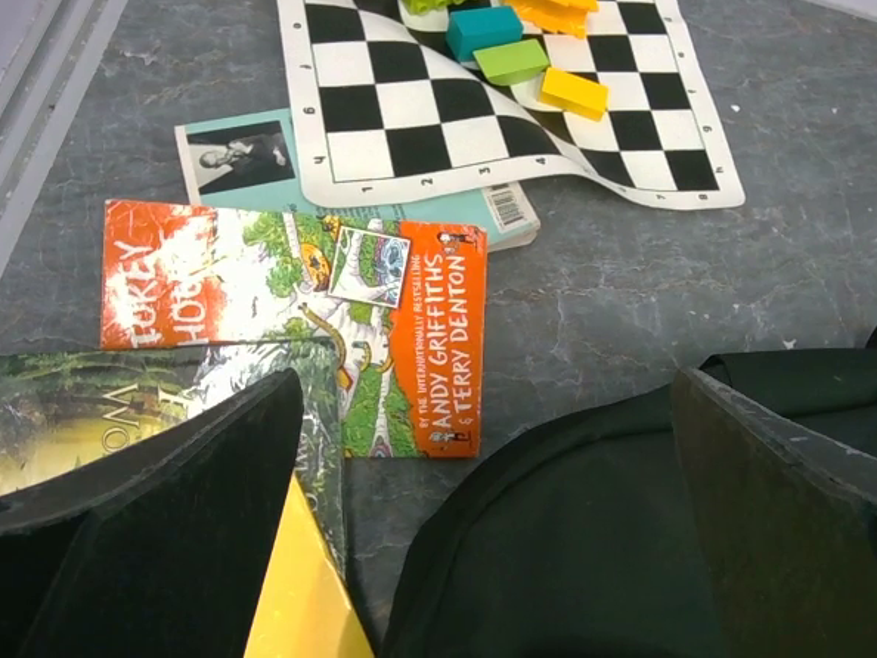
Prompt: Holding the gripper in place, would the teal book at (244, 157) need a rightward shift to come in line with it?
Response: yes

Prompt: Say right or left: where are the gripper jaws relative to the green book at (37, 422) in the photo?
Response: right

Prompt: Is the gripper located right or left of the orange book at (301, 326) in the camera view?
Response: right

